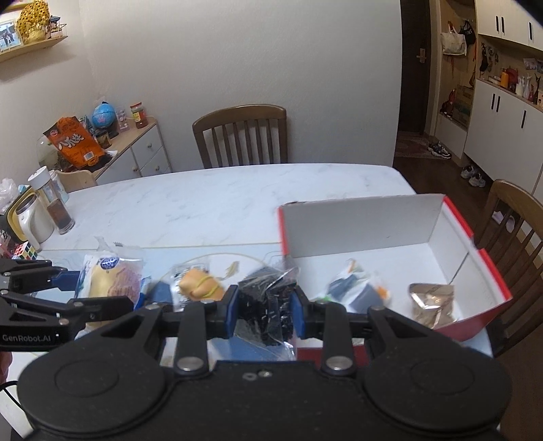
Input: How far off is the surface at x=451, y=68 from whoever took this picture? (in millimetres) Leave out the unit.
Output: 1753
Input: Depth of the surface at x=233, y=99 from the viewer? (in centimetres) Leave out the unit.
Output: 110.0
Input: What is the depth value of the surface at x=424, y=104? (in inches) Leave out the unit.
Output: 89.8
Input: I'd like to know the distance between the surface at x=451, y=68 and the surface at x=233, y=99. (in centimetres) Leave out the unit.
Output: 256.3
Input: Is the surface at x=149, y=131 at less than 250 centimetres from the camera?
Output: Yes
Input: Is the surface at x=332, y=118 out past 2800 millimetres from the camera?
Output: No
